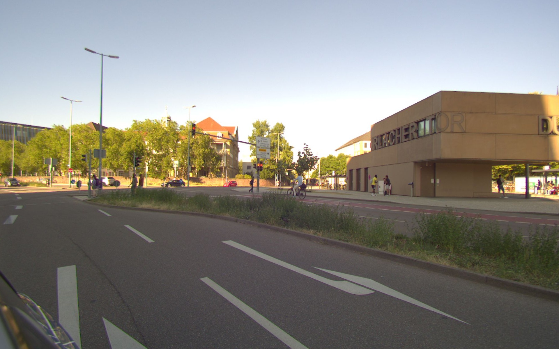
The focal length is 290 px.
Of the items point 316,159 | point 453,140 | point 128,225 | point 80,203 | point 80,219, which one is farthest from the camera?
point 316,159

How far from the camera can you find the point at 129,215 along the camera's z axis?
1236 cm

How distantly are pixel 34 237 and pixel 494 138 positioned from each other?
25.7 m

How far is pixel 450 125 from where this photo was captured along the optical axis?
20.4 meters

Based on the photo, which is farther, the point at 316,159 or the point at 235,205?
the point at 316,159

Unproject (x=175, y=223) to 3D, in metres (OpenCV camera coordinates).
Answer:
(-3.34, 1.63, 9.75)

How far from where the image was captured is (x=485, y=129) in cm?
2048

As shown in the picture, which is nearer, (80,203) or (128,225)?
(128,225)

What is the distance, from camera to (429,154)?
21612mm

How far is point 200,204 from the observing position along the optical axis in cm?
1233

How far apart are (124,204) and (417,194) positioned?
21299mm

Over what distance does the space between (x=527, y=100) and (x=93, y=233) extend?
2727cm

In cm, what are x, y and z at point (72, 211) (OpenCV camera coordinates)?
(-969, 176, 1385)

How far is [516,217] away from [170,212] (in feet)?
47.3

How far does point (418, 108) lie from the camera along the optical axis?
23.2 meters

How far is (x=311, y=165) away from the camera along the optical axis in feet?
111

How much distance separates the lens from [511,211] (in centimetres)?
1505

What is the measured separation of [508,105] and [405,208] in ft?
41.4

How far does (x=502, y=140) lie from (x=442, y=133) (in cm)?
440

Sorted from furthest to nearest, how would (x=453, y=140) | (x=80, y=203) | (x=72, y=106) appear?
(x=72, y=106)
(x=453, y=140)
(x=80, y=203)

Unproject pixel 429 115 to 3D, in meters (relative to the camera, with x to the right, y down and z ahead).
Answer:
(11.56, -4.26, 21.77)

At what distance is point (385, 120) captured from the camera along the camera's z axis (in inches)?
1152

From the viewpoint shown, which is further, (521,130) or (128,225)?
(521,130)
